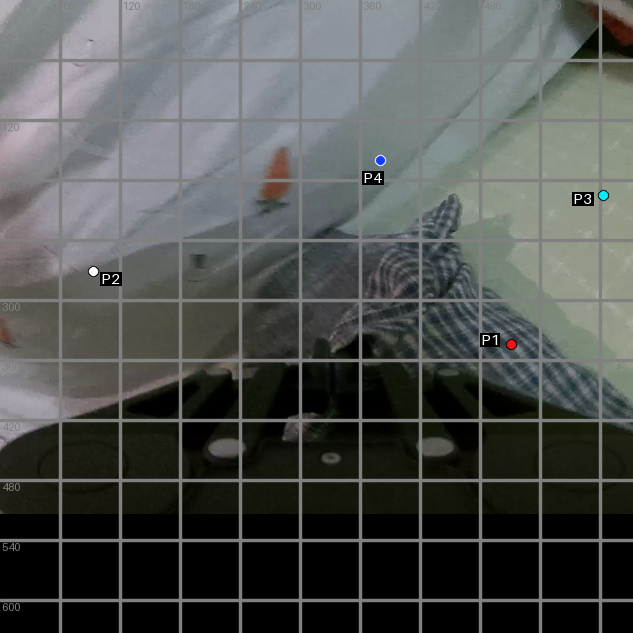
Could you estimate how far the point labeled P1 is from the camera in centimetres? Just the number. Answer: 19.7
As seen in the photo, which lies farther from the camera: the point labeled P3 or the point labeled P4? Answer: point labeled P4
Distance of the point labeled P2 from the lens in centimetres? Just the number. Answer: 35.4
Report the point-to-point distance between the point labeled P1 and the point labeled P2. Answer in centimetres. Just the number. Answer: 41.8
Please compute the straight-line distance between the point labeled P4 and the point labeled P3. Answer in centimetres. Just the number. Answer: 24.4
